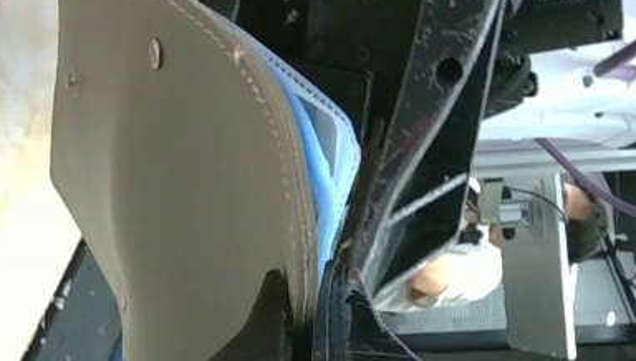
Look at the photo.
Weighing the grey card holder seen at (168, 173) against the surface at (398, 65) for camera distance, the nearer is the grey card holder seen at (168, 173).
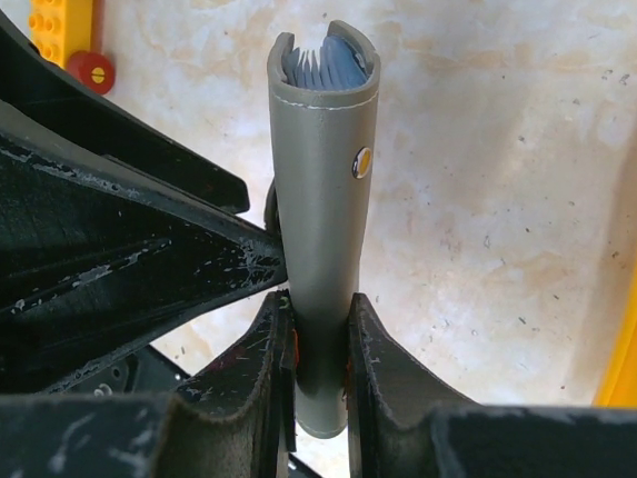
Weighing the surface at (120, 133) against the surface at (101, 249) for camera distance, the nearer is the surface at (101, 249).
